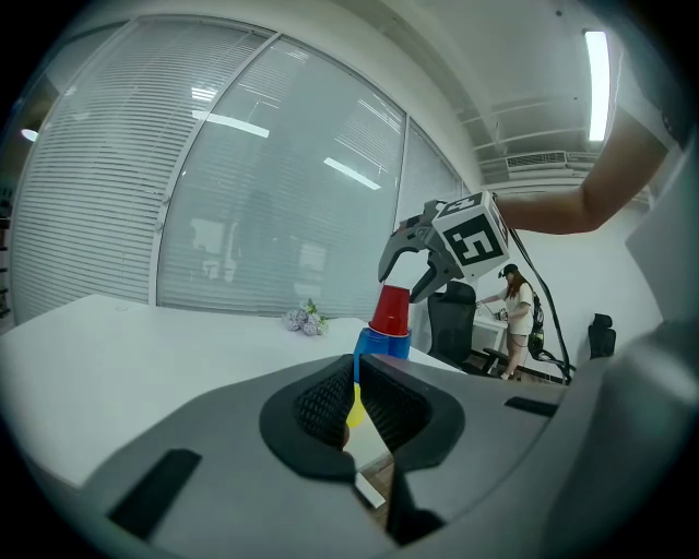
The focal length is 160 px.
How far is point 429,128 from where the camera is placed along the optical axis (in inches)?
46.00

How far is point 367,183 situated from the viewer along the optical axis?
84.4 cm

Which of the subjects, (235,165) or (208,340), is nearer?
(208,340)

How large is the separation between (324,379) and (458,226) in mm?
191

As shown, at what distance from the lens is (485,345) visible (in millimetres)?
1916

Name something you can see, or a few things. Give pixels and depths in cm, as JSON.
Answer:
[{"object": "blue cup", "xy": [382, 342], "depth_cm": 24.6}]

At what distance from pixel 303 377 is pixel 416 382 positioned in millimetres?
56

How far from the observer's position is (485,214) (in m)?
0.134

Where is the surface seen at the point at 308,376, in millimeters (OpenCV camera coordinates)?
(-22, 53, 77)

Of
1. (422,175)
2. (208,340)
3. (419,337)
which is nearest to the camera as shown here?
(208,340)

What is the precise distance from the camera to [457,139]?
5.013 feet

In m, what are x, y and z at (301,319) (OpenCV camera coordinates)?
(-0.166, 0.154, 0.546)

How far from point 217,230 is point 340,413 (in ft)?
2.196

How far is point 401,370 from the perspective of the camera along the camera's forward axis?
0.262ft

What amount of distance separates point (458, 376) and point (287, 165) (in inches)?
31.51

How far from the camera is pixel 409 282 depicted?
3.799ft

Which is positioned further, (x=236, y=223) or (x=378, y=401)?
(x=236, y=223)

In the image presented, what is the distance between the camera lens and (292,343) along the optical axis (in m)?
0.458
